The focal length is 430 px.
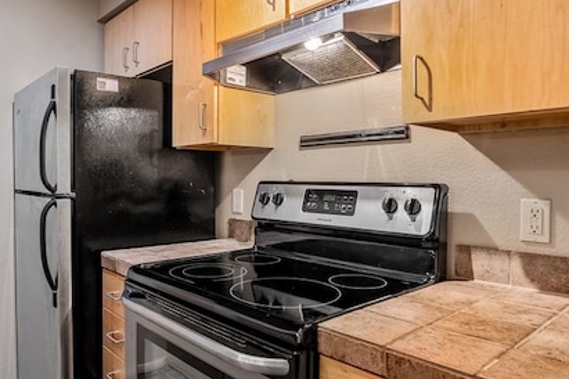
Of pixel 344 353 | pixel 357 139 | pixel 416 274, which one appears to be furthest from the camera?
pixel 357 139

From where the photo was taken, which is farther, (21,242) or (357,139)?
(21,242)

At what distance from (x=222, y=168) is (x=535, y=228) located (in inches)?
55.9

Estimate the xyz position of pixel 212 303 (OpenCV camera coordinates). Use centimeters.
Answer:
(-19, 30, 112)

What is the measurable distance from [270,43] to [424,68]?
47cm

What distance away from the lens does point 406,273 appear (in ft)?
4.63

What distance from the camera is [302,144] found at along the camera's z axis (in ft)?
6.11

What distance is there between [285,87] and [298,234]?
646 mm

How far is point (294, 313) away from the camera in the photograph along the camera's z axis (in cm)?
104

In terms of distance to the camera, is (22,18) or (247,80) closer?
(247,80)

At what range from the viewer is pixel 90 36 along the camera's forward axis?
260cm

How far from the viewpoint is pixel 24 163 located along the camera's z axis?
2059 mm

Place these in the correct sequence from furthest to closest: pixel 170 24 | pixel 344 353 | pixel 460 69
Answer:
pixel 170 24
pixel 460 69
pixel 344 353

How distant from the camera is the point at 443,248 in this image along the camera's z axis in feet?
4.64

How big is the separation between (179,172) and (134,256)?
21.1 inches

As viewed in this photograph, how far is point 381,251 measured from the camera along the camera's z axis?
147cm

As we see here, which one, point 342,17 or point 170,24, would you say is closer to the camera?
point 342,17

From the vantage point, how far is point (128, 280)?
1471mm

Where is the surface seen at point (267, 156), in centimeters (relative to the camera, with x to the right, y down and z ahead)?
(-8, -15, 202)

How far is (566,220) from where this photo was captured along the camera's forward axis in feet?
4.08

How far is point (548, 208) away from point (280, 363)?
858 millimetres

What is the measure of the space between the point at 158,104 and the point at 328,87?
81 cm

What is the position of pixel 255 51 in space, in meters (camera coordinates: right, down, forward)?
(-0.10, -0.45, 1.41)
